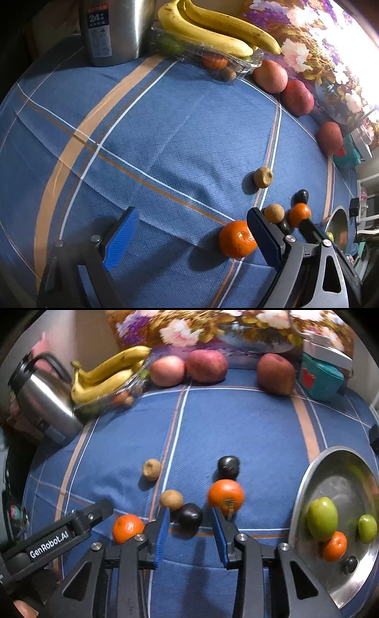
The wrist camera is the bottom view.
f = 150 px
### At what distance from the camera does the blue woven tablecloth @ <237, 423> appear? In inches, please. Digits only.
7.5

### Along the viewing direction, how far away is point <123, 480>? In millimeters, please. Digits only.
194

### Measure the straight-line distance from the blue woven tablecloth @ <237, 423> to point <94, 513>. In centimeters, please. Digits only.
20.4

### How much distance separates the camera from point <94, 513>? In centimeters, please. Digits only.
10.8

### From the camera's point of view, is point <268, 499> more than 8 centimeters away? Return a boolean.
true

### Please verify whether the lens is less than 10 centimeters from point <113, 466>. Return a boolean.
false

